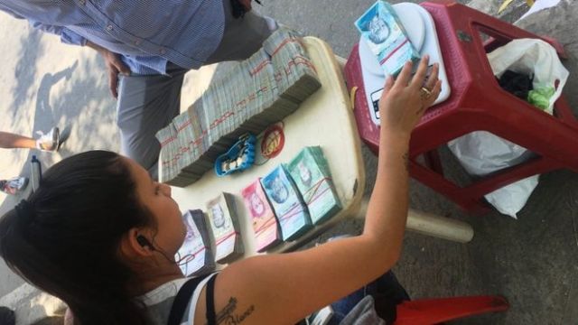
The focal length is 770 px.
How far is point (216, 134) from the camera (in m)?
1.763
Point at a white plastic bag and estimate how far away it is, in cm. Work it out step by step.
Position in the image: (497, 147)
Edge pixels: (488, 199), (535, 39)
Span in pixels = sqrt((535 - 488)^2 + (199 - 39)^2) = 167 px
Physical span ≈ 37.7 cm
Depth = focal length * physical span / span in pixels = 770 * 37.7 / 167 = 173.8 cm
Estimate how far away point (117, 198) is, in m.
1.381
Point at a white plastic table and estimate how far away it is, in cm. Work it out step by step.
Position in the image: (338, 151)
Edge pixels: (159, 164), (470, 229)
Span in pixels = sqrt((470 - 159)^2 + (229 - 164)^2) = 318 px
Physical span ≈ 68.5 cm
Depth = focal length * physical span / span in pixels = 770 * 68.5 / 318 = 165.9 cm
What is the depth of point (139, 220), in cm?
140.3
